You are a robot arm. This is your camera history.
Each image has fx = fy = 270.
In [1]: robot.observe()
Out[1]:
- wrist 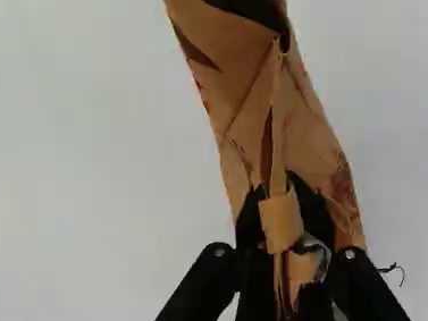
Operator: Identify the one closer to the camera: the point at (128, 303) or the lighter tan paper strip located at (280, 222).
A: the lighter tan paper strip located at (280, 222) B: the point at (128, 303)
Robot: A
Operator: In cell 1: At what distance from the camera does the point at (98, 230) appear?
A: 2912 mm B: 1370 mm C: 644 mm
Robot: C
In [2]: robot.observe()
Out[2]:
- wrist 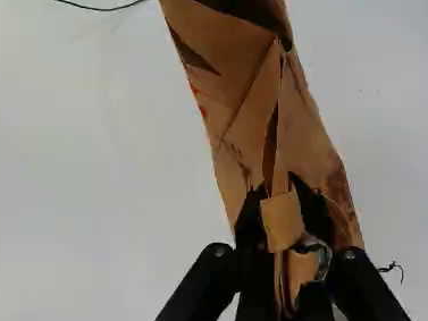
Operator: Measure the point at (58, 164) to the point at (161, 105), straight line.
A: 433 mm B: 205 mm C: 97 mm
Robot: A
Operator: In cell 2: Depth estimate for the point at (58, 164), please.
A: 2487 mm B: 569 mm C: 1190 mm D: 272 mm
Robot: C
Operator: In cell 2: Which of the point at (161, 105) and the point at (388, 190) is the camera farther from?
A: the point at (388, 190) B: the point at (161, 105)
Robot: B
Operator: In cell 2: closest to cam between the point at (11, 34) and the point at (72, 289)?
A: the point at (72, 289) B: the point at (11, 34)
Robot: A
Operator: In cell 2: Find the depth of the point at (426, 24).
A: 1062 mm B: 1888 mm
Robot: A
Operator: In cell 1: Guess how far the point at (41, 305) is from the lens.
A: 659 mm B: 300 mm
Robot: A
